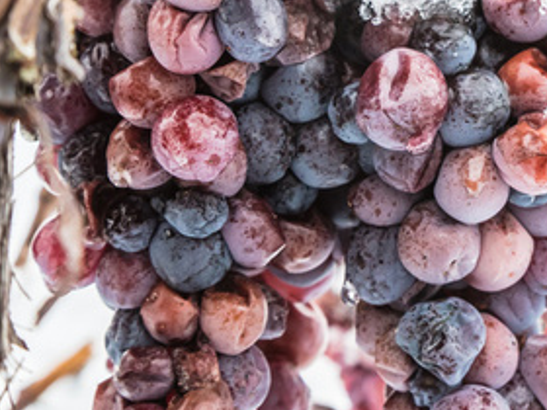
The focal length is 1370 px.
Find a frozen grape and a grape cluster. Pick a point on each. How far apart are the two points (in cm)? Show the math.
Frozen grape: pixel (401, 100), depth ≈ 19.5 cm
Grape cluster: pixel (346, 186), depth ≈ 22.3 cm
Offset across the image ≈ 1.4 cm
Depth offset = 22.3 - 19.5 = 2.8 cm
Total distance = √(offset across the image² + depth offset²) = √(1.4² + 2.8²) = 3.1 cm
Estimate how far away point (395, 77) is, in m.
0.20
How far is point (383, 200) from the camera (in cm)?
21.5
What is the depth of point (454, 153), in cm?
21.1
